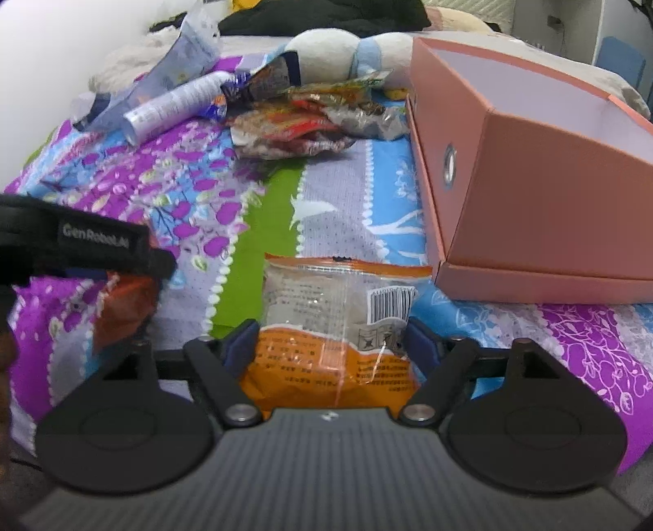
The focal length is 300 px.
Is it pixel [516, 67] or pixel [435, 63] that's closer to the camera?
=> Pixel [435, 63]
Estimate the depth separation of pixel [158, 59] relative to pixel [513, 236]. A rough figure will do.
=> About 448 millimetres
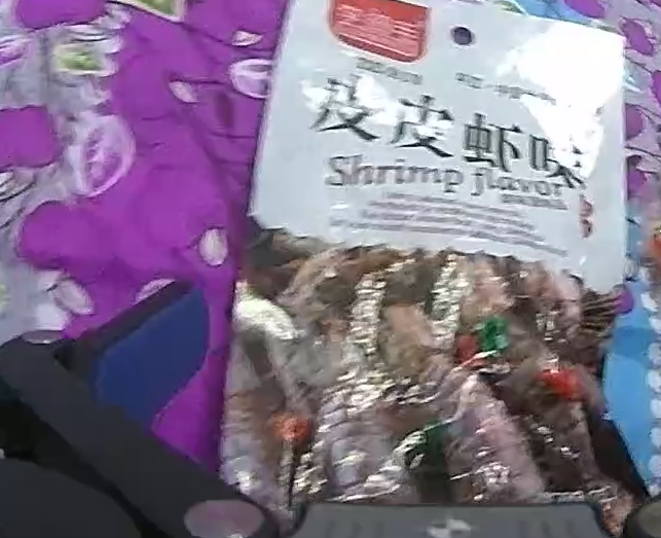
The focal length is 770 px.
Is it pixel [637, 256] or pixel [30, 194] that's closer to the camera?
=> Pixel [30, 194]
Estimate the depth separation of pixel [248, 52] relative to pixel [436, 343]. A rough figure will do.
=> About 31 millimetres
